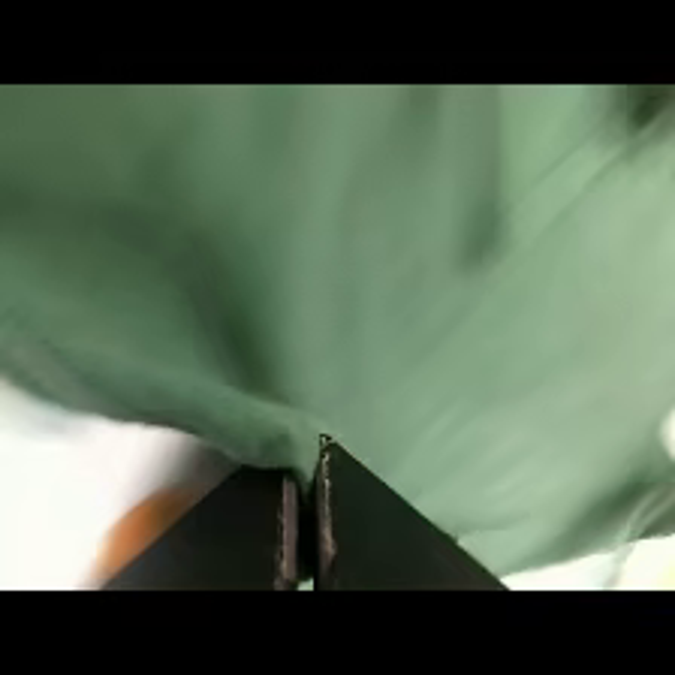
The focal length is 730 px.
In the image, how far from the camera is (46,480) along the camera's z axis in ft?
0.624

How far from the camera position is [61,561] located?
206mm

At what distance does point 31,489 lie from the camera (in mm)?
188

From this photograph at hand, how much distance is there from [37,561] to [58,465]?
0.101ft

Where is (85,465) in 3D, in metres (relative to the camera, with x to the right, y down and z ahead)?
(-0.063, 0.032, 0.198)

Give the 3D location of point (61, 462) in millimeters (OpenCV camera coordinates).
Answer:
(-67, 30, 191)

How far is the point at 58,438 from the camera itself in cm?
18.8

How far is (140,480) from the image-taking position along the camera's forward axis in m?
0.215

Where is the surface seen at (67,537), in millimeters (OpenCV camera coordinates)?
(-70, 53, 204)

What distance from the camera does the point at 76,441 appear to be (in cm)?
19.2

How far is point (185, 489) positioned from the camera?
22.9 cm

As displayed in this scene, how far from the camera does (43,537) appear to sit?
19.8 centimetres

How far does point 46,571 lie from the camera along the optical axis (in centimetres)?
20.3
